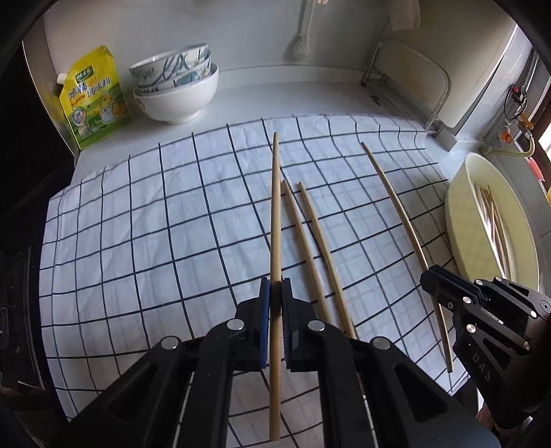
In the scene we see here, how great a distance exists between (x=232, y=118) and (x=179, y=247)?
8.69 inches

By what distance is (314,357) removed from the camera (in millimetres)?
63

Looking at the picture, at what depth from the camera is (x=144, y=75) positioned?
0.558ft

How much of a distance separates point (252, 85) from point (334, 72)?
7.84 inches

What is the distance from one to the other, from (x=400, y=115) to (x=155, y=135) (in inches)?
19.29

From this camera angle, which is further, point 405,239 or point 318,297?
point 405,239

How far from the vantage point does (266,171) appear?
244 mm

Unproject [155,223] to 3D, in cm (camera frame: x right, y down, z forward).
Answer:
(-12.9, -0.8, 20.3)

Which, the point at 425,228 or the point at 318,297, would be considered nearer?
the point at 318,297

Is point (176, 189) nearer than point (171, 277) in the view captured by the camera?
No

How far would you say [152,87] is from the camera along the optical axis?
19.0 cm

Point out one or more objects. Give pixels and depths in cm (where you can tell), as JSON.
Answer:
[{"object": "yellow-and-green refill pouch", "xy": [93, 100]}, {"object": "white cloth", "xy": [155, 224], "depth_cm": 20.2}]

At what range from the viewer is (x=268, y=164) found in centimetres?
24.9

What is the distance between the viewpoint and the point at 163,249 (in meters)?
0.191

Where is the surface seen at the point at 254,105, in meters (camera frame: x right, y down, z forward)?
(-0.036, -0.217, 0.317)

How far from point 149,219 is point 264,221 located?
0.128 m

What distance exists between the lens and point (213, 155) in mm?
244

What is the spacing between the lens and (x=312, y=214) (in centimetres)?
22.0
